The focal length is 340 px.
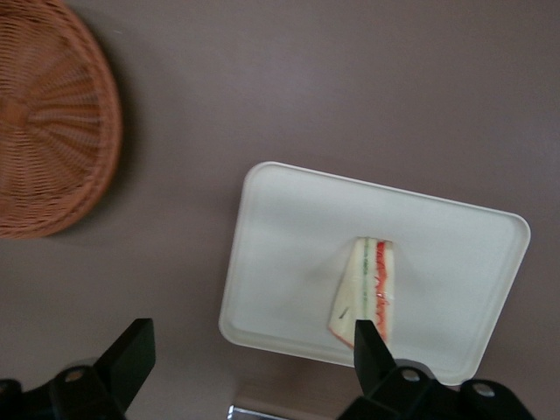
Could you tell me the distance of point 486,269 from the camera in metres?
0.457

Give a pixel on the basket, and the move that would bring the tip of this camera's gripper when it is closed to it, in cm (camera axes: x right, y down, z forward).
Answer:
(44, 131), offset (-28.2, -15.5, 25.3)

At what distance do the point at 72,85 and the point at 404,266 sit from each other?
18.76 inches

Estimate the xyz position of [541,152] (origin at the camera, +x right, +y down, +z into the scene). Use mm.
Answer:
(323, -77, 420)

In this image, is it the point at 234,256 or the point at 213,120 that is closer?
the point at 213,120

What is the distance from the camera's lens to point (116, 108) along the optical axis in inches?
14.47

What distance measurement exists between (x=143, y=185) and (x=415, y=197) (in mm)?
353

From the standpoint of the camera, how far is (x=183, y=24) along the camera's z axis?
0.397 m

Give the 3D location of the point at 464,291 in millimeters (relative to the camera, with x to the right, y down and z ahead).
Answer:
(251, 107, 466)

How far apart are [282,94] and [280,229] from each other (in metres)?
0.170

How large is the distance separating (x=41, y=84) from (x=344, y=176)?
38.4 centimetres

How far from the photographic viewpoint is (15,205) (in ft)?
1.422

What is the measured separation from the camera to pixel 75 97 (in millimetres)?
404

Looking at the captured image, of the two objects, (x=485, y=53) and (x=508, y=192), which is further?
(x=508, y=192)

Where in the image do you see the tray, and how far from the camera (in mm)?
[289, 254], 459 mm

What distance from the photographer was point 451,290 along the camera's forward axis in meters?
0.466

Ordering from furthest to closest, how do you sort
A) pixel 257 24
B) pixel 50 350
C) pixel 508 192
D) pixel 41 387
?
pixel 50 350 > pixel 508 192 > pixel 257 24 > pixel 41 387

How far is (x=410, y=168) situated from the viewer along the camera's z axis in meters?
0.430

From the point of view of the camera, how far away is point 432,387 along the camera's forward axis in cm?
10.0
